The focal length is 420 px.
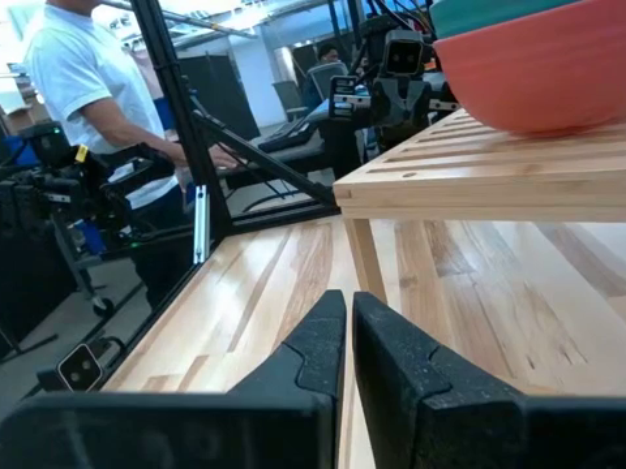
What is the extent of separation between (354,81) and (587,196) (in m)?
0.411

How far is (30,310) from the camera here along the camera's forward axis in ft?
10.690

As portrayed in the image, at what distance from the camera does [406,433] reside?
6.2 cm

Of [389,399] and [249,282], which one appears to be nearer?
[389,399]

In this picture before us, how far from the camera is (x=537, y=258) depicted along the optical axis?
1.503ft

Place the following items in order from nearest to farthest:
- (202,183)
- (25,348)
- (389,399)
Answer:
(389,399)
(202,183)
(25,348)

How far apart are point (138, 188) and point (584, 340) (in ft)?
3.013

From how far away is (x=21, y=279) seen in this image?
3.221m

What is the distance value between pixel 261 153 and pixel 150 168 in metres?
0.385

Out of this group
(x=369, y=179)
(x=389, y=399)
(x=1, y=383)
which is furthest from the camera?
(x=1, y=383)

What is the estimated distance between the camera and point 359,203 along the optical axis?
29.8 centimetres

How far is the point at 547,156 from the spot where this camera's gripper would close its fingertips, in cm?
18.8

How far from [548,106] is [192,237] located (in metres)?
0.709

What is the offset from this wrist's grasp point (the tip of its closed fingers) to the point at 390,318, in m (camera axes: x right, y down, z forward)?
(0.006, -0.002, -0.022)

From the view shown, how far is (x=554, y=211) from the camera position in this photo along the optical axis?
219mm

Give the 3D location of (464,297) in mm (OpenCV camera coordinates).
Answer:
(154, 64, 428)

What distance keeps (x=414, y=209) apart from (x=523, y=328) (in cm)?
17.6

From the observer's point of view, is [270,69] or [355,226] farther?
[270,69]

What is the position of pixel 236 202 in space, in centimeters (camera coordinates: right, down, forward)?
(-17.5, -7.4, 97.7)

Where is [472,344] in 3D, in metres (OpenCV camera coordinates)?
(0.137, 0.094, 0.361)

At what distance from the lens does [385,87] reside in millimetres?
540

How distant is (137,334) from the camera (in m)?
0.545

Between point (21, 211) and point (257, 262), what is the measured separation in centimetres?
45.4

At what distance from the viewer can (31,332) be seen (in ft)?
10.807

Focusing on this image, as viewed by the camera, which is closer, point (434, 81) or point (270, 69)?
point (434, 81)

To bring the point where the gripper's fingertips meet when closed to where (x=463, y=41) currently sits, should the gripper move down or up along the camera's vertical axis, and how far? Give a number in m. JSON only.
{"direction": "up", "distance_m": 0.133}

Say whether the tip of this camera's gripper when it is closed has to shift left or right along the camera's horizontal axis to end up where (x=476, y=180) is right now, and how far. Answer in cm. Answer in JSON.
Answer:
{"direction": "right", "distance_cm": 8.2}
